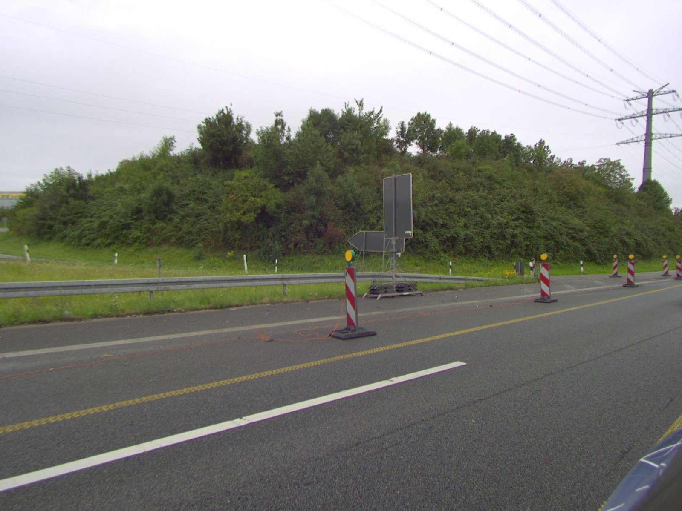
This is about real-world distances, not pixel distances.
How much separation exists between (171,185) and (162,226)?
3.68 meters

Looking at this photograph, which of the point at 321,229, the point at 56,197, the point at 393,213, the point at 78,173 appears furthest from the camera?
the point at 56,197

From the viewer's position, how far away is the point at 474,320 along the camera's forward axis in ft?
30.7

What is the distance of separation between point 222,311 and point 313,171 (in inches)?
1138

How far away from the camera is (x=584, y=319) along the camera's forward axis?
959 cm

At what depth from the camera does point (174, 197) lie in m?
36.0

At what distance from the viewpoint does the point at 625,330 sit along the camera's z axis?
851cm

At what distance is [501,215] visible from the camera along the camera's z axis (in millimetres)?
38162

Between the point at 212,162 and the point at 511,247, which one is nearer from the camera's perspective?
the point at 511,247

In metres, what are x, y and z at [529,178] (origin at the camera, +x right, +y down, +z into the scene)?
(24.26, -9.61, 56.27)

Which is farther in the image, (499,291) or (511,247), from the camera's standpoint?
(511,247)

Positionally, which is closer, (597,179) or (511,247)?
(511,247)

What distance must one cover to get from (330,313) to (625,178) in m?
79.7

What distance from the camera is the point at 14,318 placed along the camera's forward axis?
25.9ft

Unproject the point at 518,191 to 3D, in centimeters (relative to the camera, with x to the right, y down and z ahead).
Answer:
(1857, -647, 4589)

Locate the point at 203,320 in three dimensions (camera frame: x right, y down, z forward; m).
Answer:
(-2.84, 1.29, 8.56)

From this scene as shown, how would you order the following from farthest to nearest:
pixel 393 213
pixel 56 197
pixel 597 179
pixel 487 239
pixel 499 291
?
pixel 597 179, pixel 56 197, pixel 487 239, pixel 499 291, pixel 393 213

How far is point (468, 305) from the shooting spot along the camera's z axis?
11.9 metres

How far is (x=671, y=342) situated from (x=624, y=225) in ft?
180

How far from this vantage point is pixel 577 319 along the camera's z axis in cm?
979

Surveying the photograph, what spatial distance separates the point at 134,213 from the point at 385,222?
2972 centimetres

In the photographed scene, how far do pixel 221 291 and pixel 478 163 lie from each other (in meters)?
47.2

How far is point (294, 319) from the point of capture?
8995 mm
